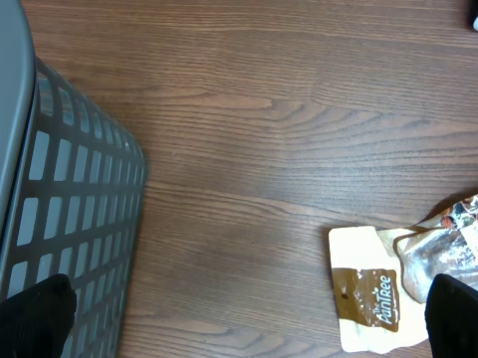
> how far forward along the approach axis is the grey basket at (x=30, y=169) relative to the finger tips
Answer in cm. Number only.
8.1
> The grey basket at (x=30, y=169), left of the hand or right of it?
left
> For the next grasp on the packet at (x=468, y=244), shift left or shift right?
right
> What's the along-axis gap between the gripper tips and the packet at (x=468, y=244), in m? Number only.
0.200
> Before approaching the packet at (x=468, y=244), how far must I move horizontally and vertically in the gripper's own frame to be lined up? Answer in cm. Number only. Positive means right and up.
(24.4, -13.4)
